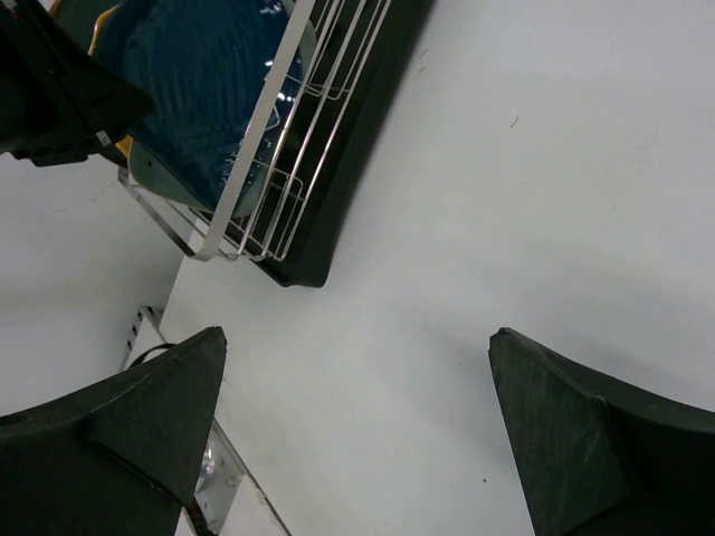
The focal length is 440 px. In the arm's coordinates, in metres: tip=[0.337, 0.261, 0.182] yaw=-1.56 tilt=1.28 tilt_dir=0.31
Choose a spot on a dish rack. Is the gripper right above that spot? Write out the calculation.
Dish rack: at (365, 38)
Going straight down, the gripper lands at: (566, 368)
Offset right in the picture ~ -0.111 m
Offset up in the picture ~ 0.296 m
Picture right, in the arm's axes = (cos(yaw), sin(yaw)) = (cos(-1.56), sin(-1.56)) = (0.011, -1.000)
Picture up, in the arm's axes = (-sin(yaw), cos(yaw)) = (1.000, 0.011)
Move = offset right * picture right + offset up * picture up = -0.111 * (0.011, -1.000) + 0.296 * (1.000, 0.011) = (0.295, 0.114) m
Target = tip + move = (0.337, 0.261) + (0.295, 0.114) = (0.632, 0.375) m
Distance to move = sqrt(0.295**2 + 0.114**2) = 0.316 m
Lined up (within 0.02 m)? 0.316 >= 0.02, so no
